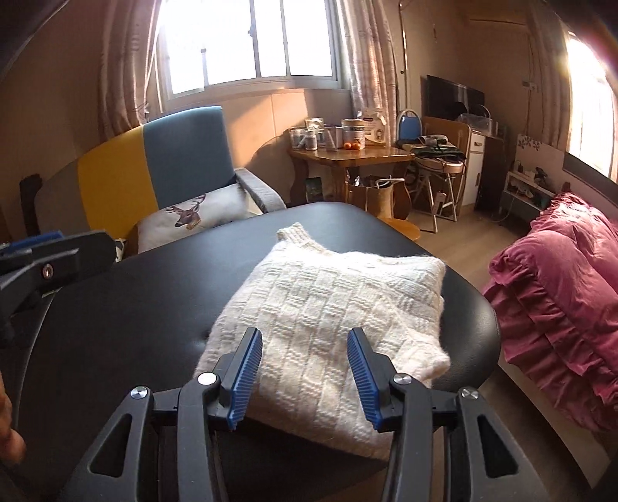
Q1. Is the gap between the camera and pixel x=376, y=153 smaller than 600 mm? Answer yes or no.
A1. no

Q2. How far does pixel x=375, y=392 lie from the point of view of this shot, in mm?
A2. ~73 mm

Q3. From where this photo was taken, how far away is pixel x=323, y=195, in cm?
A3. ~138.6 cm

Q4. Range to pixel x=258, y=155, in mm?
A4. ~1237 mm

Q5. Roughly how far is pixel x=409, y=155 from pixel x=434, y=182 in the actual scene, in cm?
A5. ~47.9 cm

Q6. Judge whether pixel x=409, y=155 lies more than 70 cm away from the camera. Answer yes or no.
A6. yes

